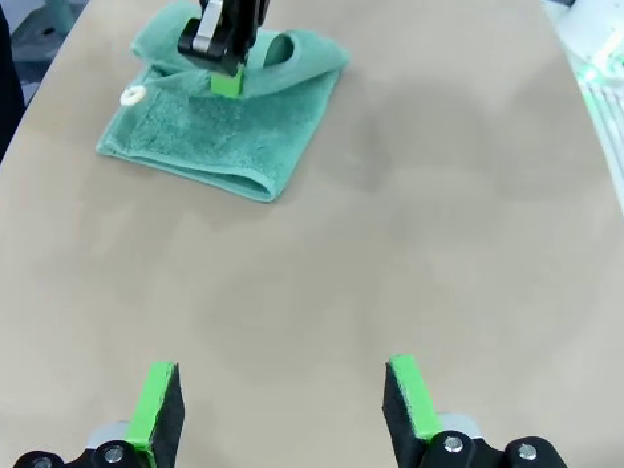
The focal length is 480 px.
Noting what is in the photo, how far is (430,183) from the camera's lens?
0.403 m

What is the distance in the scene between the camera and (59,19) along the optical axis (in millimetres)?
1111

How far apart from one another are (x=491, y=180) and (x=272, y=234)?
0.202 m

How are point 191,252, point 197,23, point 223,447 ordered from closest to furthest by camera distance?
point 197,23
point 223,447
point 191,252

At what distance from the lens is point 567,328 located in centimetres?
34.9

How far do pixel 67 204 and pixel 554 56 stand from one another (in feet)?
1.845

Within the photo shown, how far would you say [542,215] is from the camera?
0.398 meters

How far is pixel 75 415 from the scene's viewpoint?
0.942 feet

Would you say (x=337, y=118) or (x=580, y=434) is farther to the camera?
(x=337, y=118)

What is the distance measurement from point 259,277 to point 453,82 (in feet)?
0.949

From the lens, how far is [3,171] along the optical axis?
0.379 m

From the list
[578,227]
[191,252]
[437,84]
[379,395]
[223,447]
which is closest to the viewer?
[223,447]

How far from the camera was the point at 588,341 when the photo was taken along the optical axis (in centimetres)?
34.4

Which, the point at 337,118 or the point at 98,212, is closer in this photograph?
the point at 98,212

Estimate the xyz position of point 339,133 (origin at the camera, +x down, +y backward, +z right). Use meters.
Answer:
(-0.089, -0.421, 0.025)

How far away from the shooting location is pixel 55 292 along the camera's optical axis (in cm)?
32.9

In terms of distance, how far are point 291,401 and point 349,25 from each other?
395mm

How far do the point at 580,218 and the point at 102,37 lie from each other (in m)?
0.527

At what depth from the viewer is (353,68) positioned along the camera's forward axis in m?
0.464

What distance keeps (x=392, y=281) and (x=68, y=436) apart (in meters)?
0.260

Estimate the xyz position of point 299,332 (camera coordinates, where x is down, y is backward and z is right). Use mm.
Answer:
(69, -332, -8)

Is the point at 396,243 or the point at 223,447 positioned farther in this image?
the point at 396,243

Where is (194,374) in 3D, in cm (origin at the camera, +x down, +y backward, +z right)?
(9.6, -31.1, -7.9)
